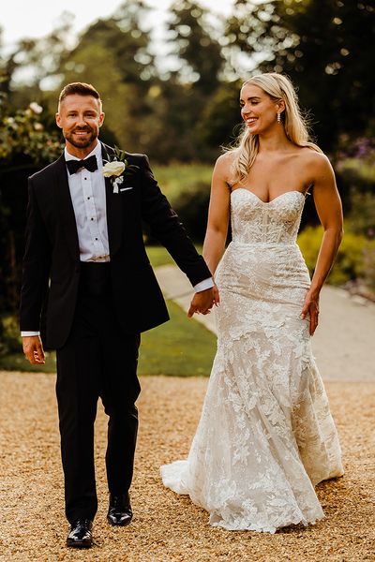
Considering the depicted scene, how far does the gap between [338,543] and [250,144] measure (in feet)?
6.89

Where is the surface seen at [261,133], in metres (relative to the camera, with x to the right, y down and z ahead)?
(0.36, -0.72, 7.62)

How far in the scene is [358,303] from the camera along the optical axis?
2404 centimetres

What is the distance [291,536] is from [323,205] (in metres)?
1.68

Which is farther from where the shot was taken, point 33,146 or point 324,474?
point 33,146

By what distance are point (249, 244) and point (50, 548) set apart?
189 cm

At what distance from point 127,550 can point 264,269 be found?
1661mm

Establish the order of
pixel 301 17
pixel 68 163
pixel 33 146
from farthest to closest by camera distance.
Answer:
1. pixel 301 17
2. pixel 33 146
3. pixel 68 163

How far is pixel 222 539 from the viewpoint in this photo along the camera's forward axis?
675 cm

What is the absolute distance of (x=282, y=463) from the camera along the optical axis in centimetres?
724

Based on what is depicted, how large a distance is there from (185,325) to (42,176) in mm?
13076

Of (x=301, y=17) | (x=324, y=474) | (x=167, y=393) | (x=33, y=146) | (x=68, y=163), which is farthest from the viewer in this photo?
(x=301, y=17)

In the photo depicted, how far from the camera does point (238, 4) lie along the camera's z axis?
1384 inches

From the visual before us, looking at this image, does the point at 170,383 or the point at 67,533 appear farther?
the point at 170,383

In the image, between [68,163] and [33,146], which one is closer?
[68,163]

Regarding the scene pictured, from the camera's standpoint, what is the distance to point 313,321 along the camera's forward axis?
24.5 ft

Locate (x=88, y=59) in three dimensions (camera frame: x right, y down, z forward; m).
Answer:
(-4.93, -11.06, 77.49)

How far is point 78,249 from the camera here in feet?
21.5

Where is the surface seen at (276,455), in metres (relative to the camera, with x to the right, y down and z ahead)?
(0.42, 0.82, 7.30)

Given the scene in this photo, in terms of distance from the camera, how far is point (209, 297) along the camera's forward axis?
7066mm

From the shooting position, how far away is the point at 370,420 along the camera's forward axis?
1120cm

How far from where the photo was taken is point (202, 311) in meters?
7.18

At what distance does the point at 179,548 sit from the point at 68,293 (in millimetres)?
1175
